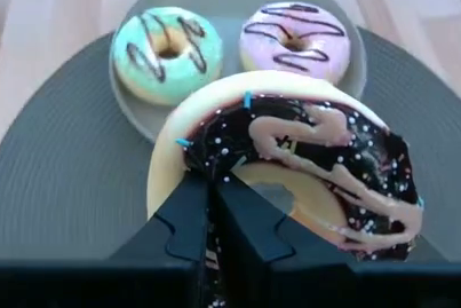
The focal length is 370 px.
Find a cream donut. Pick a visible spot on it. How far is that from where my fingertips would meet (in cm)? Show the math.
Where the fingertips would meet: pixel (210, 189), depth ≈ 11.0 cm
Cream donut: pixel (268, 126), depth ≈ 9.6 cm
Ahead = object depth - fingertip depth = 9.6 - 11.0 = -1.4 cm
Right of the fingertips ≈ 1.4 cm
Down from the fingertips ≈ -1.9 cm
Total distance = sqrt(ahead^2 + right^2 + down^2) = sqrt((-1.4)^2 + 1.4^2 + (-1.9)^2) = 2.7 cm
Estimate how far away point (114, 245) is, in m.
0.245
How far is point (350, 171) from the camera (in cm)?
9.7
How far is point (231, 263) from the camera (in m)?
0.081
